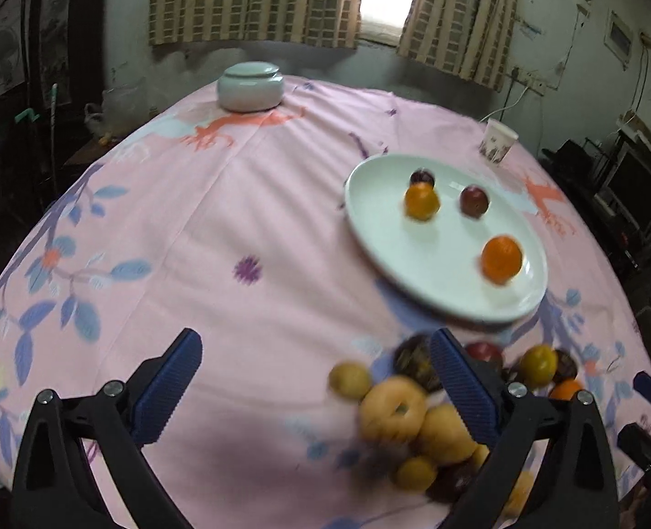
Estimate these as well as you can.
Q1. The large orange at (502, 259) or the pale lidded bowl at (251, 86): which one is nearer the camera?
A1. The large orange

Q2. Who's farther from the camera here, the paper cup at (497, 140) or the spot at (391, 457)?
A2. The paper cup at (497, 140)

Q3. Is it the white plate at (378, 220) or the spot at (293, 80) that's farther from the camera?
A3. The spot at (293, 80)

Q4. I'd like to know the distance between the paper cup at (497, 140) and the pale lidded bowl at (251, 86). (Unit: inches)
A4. About 18.9 inches

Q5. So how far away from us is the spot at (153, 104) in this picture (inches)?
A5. About 41.4 inches

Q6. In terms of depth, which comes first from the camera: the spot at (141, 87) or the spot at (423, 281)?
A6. The spot at (423, 281)

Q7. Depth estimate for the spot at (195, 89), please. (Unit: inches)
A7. About 40.4 inches

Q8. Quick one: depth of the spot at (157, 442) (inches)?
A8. About 5.0 inches

